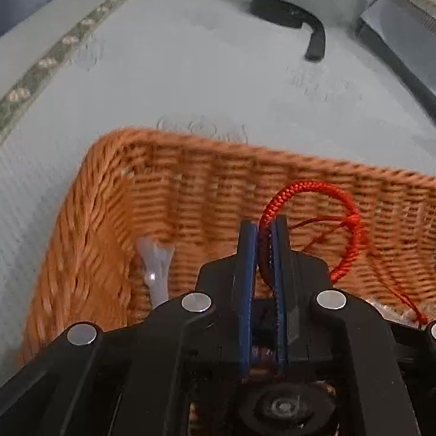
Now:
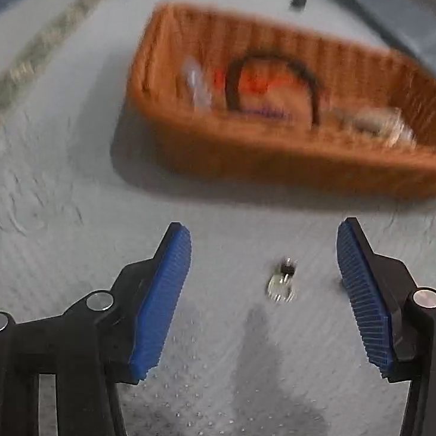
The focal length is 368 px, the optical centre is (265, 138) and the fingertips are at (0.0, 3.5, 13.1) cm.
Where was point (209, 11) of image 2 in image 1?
[182, 139]
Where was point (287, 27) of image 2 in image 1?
[306, 160]
